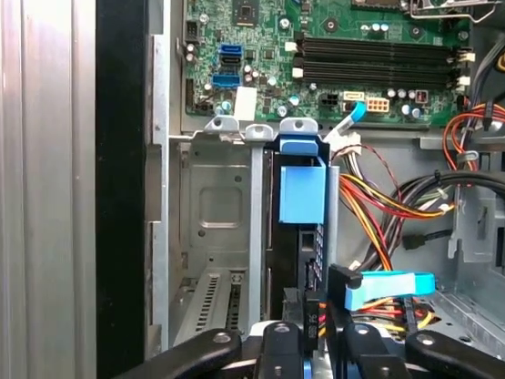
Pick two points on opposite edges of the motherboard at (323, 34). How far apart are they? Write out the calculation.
Physical size ≈ 24.5 cm
Edges: (185, 34), (469, 34)
Apparent size = 469 - 185 = 284 px
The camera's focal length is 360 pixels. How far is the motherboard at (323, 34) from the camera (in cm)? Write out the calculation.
Distance = focal length × physical size / apparent size = 360 × 24.5 / 284 = 31.1 cm
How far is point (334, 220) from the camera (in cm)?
17.7
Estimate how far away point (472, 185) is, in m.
0.281
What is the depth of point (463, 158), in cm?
29.7
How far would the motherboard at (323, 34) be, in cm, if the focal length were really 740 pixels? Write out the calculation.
Distance = focal length × physical size / apparent size = 740 × 24.5 / 284 = 63.8 cm
